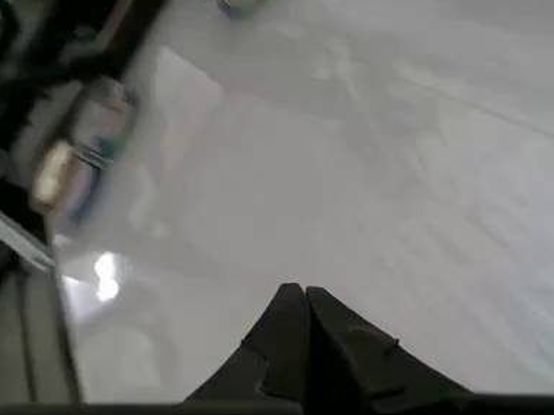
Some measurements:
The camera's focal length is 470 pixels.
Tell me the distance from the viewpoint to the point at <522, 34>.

around 23.4 centimeters

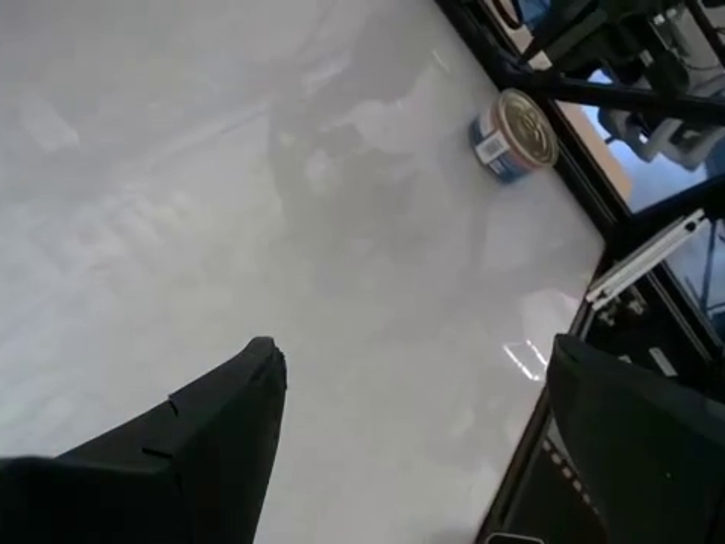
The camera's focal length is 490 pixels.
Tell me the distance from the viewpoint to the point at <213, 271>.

around 27.4 centimeters

